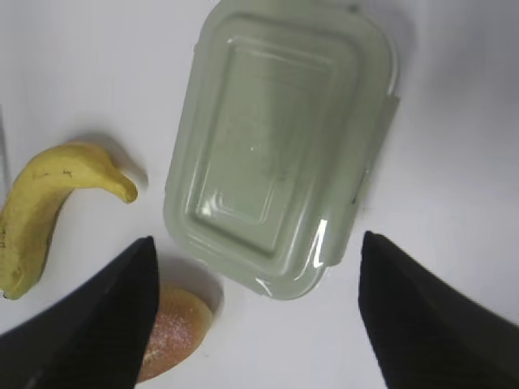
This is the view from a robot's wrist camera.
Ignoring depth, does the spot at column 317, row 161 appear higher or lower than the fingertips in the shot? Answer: higher
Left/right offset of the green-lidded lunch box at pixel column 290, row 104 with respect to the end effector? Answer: 1.7 cm to the right
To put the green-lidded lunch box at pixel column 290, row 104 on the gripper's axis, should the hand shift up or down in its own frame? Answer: up
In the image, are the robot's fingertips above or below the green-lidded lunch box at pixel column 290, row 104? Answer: below
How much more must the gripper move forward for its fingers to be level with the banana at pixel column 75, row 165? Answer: 17.1 cm
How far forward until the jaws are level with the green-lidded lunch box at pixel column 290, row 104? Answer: 7.9 cm
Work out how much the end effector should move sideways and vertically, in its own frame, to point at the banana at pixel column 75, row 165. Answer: 12.9 cm to the left; 3.7 cm down
